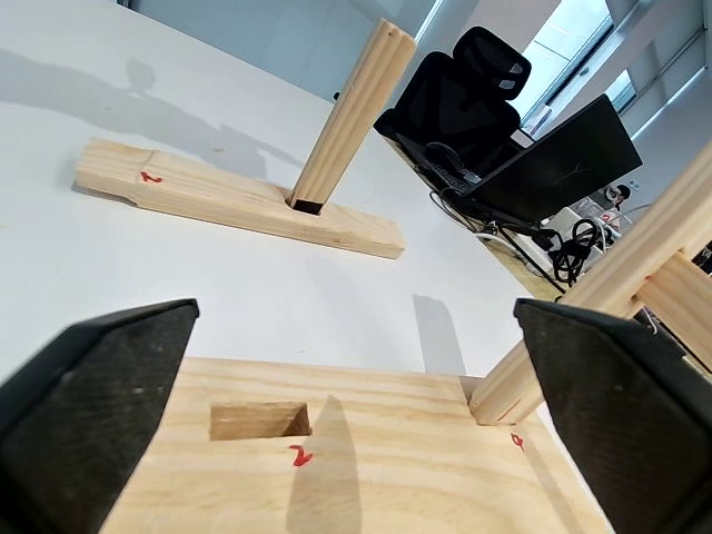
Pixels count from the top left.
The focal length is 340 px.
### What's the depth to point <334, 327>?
approximately 21.6 cm

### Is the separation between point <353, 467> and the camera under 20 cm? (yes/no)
yes

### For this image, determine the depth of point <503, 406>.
approximately 17.7 cm

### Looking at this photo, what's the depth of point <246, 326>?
approximately 18.1 cm

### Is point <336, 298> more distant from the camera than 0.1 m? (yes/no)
yes

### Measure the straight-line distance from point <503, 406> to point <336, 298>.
approximately 12.3 cm

